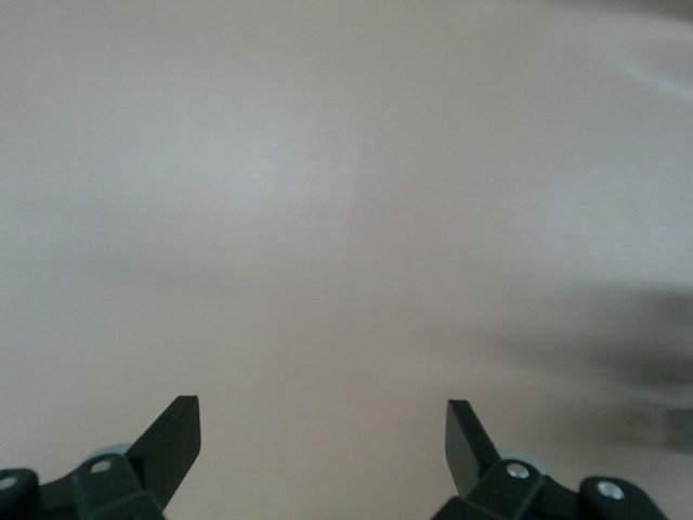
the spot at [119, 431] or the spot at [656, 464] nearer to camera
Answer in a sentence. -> Comparing how far the spot at [119, 431] and the spot at [656, 464] are from the camera, the nearer is the spot at [656, 464].
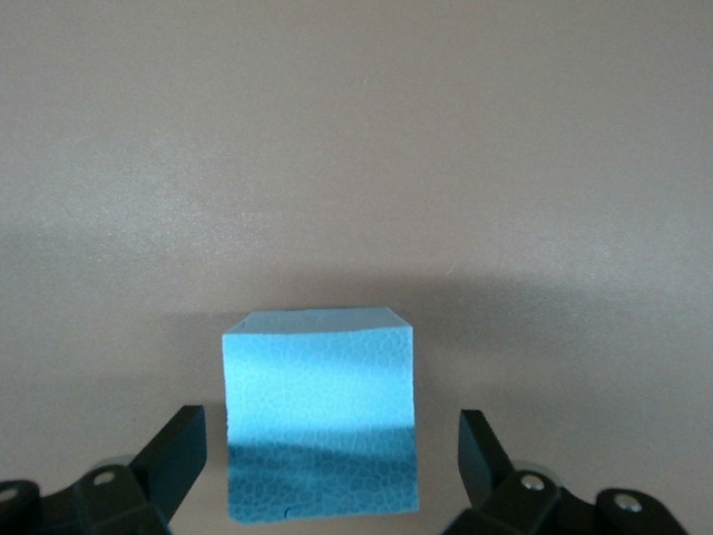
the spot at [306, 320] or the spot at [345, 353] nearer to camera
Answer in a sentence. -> Comparing how far the spot at [306, 320] and the spot at [345, 353] are from the camera, the nearer is the spot at [345, 353].
